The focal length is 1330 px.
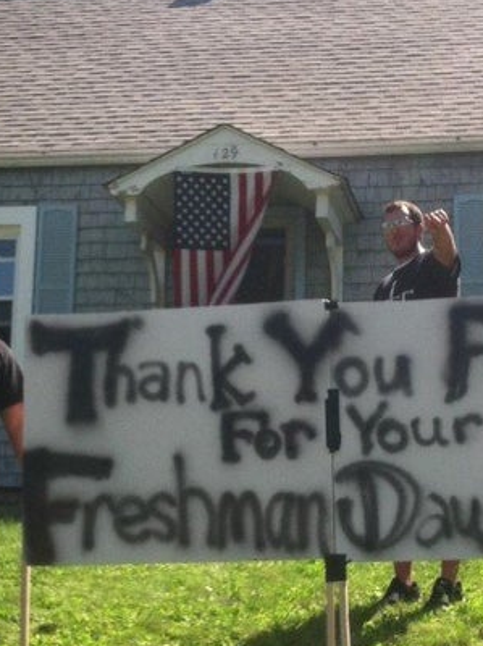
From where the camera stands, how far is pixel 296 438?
5.16m

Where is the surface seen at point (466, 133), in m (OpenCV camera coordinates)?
(2.16, -1.82, 12.85)

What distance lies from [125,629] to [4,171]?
8.13m

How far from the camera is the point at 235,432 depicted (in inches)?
205

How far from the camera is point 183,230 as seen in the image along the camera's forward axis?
12.2 metres

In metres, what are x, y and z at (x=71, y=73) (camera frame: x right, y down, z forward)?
(-1.89, -2.78, 15.23)

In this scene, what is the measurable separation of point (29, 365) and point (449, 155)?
820cm

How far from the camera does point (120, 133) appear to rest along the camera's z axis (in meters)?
13.7

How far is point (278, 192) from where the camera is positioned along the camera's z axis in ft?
41.8

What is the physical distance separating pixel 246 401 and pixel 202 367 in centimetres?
23

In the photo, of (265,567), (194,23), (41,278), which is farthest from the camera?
(194,23)

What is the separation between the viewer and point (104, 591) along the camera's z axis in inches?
278

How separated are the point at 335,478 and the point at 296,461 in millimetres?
172

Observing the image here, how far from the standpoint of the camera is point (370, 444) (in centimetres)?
510

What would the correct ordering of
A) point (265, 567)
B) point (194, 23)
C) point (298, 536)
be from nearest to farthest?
point (298, 536)
point (265, 567)
point (194, 23)

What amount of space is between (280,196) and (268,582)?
6.40 meters

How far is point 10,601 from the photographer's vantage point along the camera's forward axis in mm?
6916

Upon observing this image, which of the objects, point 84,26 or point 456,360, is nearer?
point 456,360

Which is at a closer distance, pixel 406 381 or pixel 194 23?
pixel 406 381

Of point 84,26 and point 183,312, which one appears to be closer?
point 183,312

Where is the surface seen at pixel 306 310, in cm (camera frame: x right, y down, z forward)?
(26, -5, 529)

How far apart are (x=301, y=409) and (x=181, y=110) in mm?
9344

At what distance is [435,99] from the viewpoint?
13.6 metres
